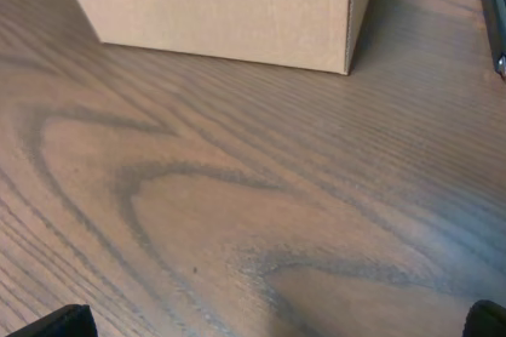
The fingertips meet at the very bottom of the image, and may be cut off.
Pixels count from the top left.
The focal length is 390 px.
How far back from the lens is the box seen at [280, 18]? Give it in meters. Number only.
0.232
How far laterally do the gripper fingers have to travel to be aligned with the box? Give it in meters. Number only. Positive means right.
0.002
